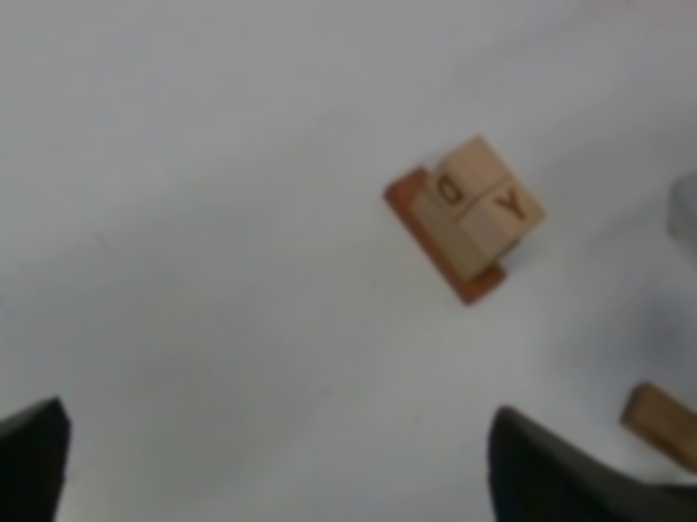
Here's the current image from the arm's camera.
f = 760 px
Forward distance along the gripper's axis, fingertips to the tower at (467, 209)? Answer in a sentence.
The along-axis distance from the fingertips to the tower at (467, 209) works out to 24.1 cm.
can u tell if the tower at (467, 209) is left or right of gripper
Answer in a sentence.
Relative to the gripper, the tower at (467, 209) is on the right.
